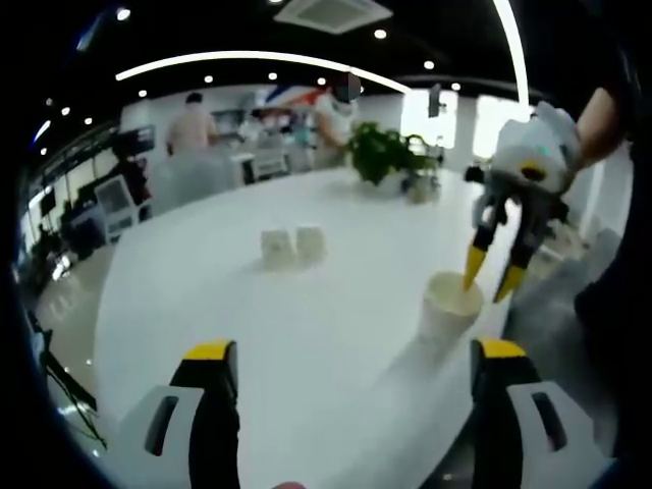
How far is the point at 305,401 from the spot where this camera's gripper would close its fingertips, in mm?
156

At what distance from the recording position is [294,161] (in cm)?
244.3

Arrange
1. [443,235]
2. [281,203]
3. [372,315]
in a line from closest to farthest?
1. [372,315]
2. [443,235]
3. [281,203]

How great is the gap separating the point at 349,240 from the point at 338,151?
1173 millimetres

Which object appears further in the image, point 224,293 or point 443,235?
point 443,235

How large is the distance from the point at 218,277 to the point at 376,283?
32.2cm

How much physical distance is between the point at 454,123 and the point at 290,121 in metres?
4.15

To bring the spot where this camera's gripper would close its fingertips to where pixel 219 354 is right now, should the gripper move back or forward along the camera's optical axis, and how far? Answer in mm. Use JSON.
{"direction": "back", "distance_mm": 41}

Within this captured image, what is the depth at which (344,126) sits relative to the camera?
1433 millimetres

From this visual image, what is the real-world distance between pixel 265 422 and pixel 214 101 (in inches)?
212.25

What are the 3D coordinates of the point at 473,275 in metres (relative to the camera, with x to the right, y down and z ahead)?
(0.136, 0.027, 0.206)

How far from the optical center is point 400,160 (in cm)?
76.6

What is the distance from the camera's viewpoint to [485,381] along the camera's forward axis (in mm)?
59

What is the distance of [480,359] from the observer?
76 millimetres

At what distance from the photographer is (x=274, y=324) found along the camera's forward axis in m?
0.30

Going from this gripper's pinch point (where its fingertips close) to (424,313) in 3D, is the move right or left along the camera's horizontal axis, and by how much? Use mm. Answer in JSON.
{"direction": "right", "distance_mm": 89}

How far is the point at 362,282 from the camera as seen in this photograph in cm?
39.8

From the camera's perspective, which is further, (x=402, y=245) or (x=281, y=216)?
(x=281, y=216)

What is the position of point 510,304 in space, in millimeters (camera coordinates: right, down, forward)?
(327, 107, 335)

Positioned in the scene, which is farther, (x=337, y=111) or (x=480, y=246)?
(x=337, y=111)

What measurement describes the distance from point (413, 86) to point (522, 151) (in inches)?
248.07

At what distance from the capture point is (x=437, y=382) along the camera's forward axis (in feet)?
0.73

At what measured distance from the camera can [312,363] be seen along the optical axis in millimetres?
252

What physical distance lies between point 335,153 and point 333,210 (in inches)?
37.36

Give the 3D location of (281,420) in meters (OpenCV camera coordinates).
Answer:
(-0.074, 0.191, 0.180)

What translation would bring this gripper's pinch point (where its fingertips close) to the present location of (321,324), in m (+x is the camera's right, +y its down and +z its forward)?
(-0.037, 0.061, 0.187)

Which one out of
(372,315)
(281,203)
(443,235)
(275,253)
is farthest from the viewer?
(281,203)
